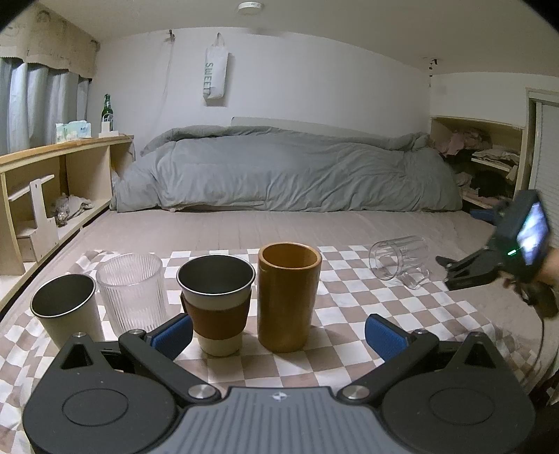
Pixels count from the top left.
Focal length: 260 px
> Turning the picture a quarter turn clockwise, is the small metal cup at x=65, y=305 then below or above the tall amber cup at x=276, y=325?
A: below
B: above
B: above
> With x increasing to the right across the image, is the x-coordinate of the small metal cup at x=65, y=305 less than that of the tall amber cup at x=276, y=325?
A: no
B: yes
B: yes
